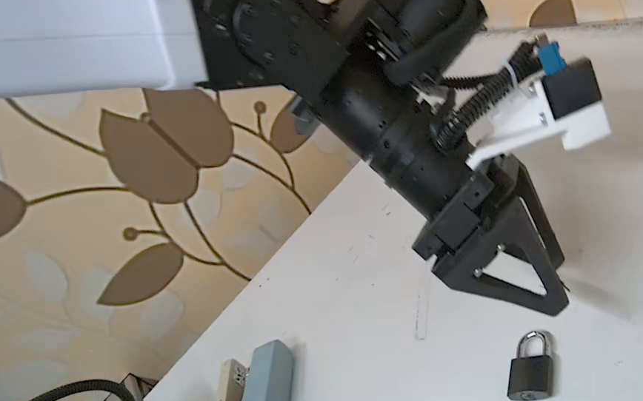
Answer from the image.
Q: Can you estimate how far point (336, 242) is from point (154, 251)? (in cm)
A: 26.2 cm
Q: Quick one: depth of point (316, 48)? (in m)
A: 0.291 m
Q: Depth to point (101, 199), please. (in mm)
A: 737 mm
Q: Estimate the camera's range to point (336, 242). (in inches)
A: 26.0 in
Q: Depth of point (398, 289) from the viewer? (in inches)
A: 20.2 in
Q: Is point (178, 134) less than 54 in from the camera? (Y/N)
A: Y
